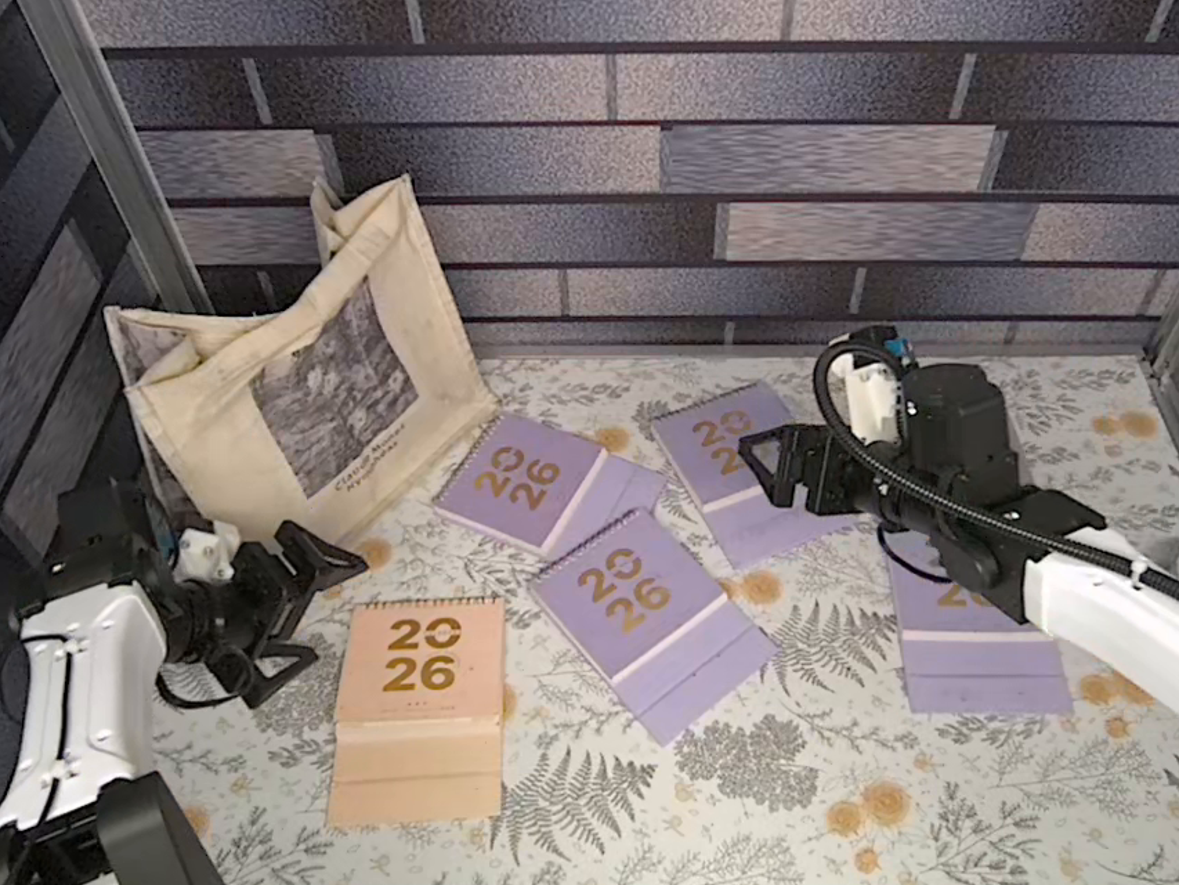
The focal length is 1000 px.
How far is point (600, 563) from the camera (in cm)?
102.8
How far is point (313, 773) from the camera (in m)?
0.905
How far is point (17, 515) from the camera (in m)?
0.893
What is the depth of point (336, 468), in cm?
101.3
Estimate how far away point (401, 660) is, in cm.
95.0
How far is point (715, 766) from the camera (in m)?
0.908
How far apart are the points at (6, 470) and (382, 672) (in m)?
0.372
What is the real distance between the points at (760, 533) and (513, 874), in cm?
42.0
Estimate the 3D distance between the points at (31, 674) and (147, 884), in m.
0.163
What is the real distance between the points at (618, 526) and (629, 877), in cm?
35.0
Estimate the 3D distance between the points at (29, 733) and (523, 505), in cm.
61.5
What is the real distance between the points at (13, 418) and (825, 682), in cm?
77.9
